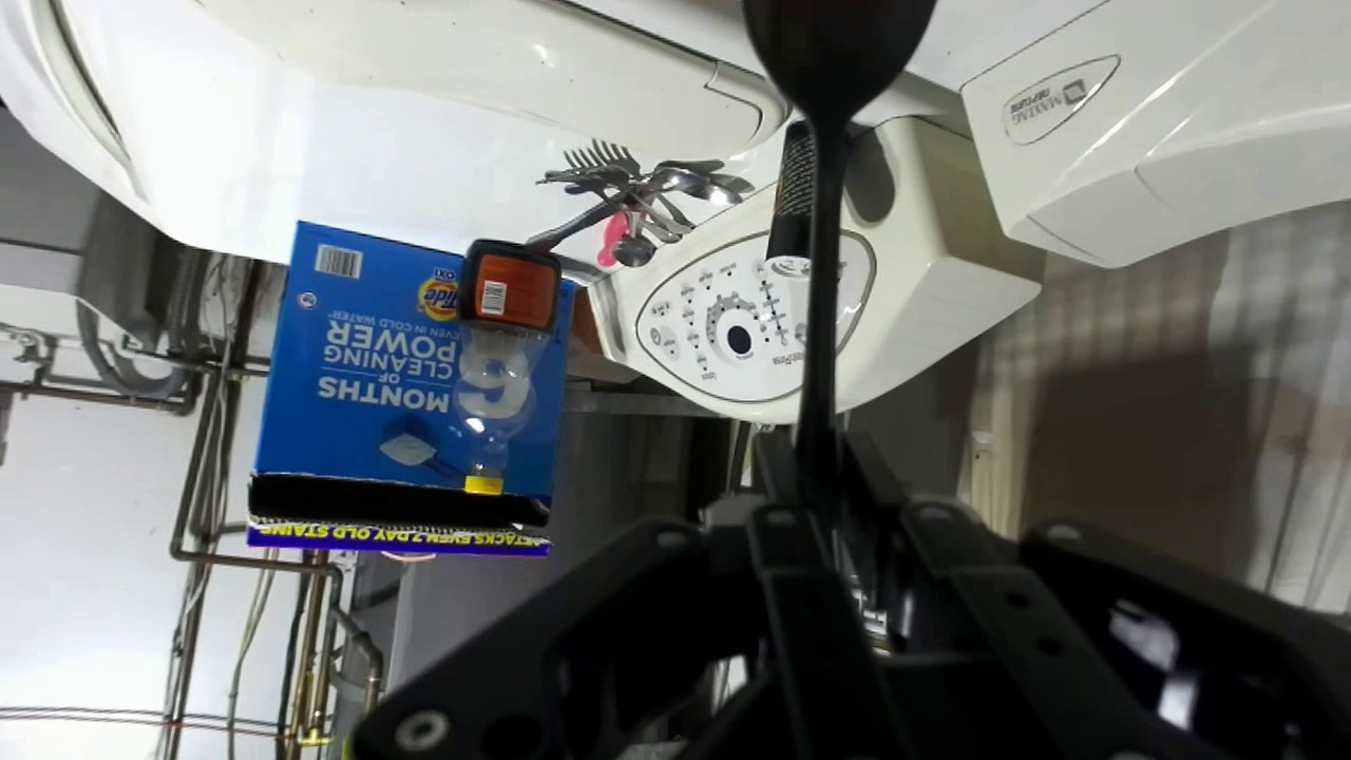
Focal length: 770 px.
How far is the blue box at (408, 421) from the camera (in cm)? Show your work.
Real size ≈ 31.1 cm
Opposite edges: (396, 551), (425, 249)
Apparent size = sqrt((425 - 396)^2 + (551 - 249)^2) = 303 px
Depth = focal length * real size / apparent size = 770 * 31.1 / 303 = 79.0 cm
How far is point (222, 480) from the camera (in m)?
2.03
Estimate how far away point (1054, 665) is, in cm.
8.5
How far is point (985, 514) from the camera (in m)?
0.88
